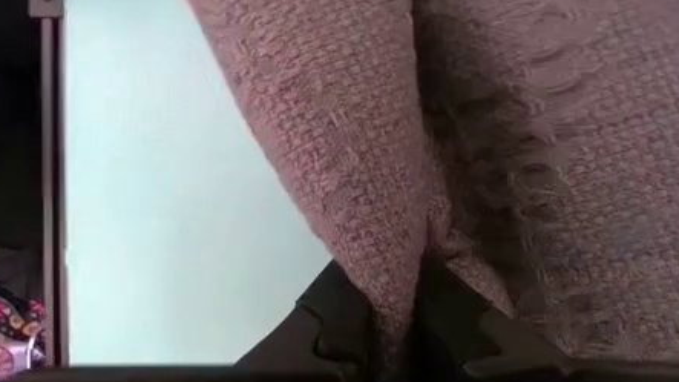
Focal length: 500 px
* **the surface at x=348, y=292 camera range:** 0.079 m.
* **the surface at x=567, y=279 to the surface at x=120, y=221 straight line:** 0.129 m.
* **farther from camera (the surface at x=432, y=115 vs the surface at x=120, y=221):** The surface at x=120, y=221.
* **lens-to-surface at x=158, y=31 distance:** 0.139 m.
* **range to the surface at x=567, y=279:** 0.112 m.
* **camera range to the surface at x=111, y=163:** 0.155 m.
